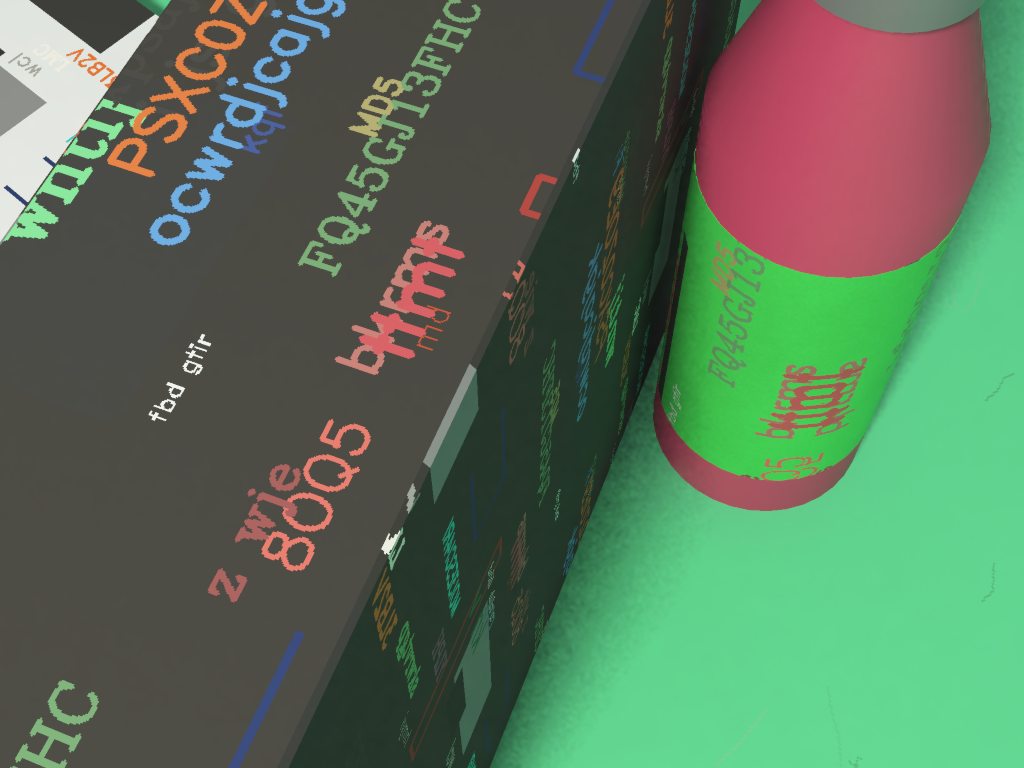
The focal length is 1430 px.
Input: What's the camera's distance to point <791, 256> in millimetres? Reply in plain English.
Output: The picture puts point <791, 256> at a depth of 236 mm.
Input: point <649, 276> vs point <428, 430>, which is further away
Reply in plain English.
Output: Of point <649, 276> and point <428, 430>, the more remote from the camera is point <649, 276>.
Input: Looking at this photo, what's the depth of point <652, 414> in millimetres? Reply in plain English.
Output: Along the camera's viewing axis, point <652, 414> is 328 mm out.
